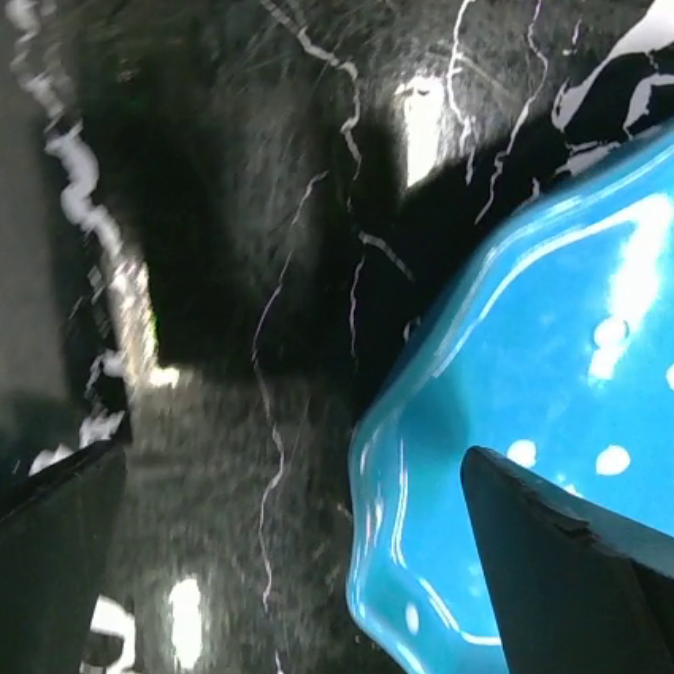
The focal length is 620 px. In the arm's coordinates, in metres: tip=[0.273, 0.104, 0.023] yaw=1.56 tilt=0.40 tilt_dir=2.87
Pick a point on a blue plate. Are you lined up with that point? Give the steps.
Blue plate: pixel (617, 409)
Going straight down, the gripper lands at: (289, 434)
Offset right in the image ≈ 0.083 m
Offset up in the image ≈ 0.009 m
Image right, in the arm's axes = (cos(yaw), sin(yaw)) = (cos(1.56), sin(1.56)) = (0.011, 1.000)
Image up, in the arm's axes = (-sin(yaw), cos(yaw)) = (-1.000, 0.011)
Move = offset right × image right + offset up × image up = 0.083 × (0.011, 1.000) + 0.009 × (-1.000, 0.011) = (-0.008, 0.083) m
Goal = tip + move = (0.273, 0.104) + (-0.008, 0.083) = (0.265, 0.187) m
Length of the move = √((-0.008)² + 0.083²) = 0.083 m
Lined up (within 0.02 m)? 0.083 ≥ 0.02, so no
